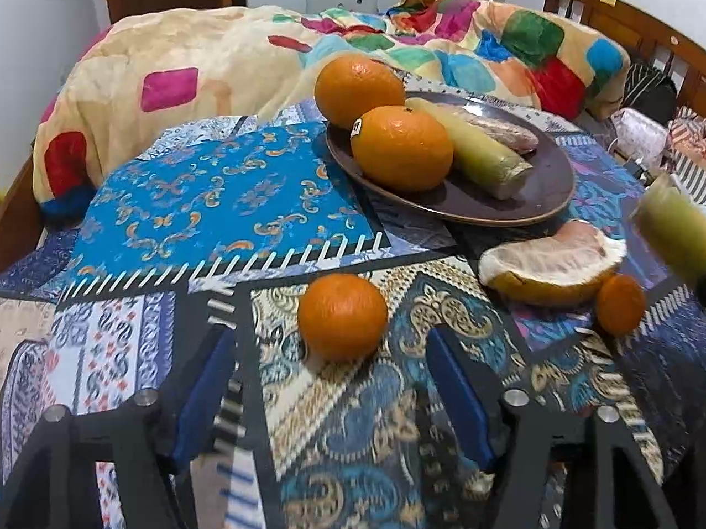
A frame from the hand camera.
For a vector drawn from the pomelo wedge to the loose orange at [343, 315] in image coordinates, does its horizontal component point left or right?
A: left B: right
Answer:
A: left
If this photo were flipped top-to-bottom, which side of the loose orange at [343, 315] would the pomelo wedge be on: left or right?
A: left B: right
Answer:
B: right
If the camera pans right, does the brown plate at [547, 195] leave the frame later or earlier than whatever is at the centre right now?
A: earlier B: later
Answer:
B: later
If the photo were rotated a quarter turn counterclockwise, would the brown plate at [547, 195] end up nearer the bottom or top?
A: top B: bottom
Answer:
A: top
